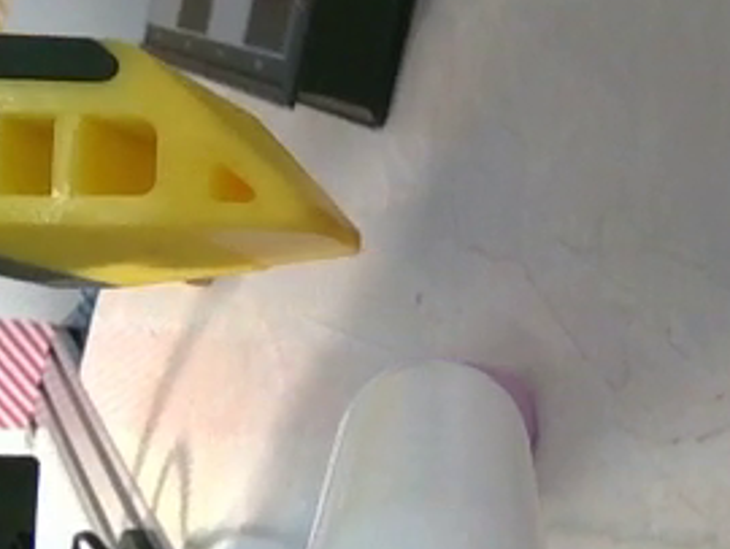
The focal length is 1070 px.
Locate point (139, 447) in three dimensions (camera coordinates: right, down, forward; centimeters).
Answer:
(-12.6, 9.7, 59.9)

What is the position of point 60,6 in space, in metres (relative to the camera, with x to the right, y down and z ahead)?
(-0.187, -0.165, 0.668)

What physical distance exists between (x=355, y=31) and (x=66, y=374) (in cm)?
40.5

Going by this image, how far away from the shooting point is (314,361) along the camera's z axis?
17.60 inches

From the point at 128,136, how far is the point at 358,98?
0.917 feet

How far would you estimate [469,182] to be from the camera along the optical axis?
0.371 metres

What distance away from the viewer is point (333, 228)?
5.51 inches

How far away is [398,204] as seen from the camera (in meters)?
0.408

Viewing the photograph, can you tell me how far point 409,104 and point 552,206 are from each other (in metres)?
0.096

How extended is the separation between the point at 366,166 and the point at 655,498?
19.5 cm

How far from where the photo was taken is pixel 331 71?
15.98 inches

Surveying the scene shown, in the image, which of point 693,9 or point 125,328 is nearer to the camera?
point 693,9

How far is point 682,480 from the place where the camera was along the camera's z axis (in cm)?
27.9

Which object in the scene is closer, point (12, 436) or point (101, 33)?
point (101, 33)

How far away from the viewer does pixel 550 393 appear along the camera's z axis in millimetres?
326

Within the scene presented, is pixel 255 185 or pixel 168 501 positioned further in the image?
pixel 168 501

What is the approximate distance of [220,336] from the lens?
526mm

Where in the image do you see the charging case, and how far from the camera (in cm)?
(420, 536), 8.1 cm
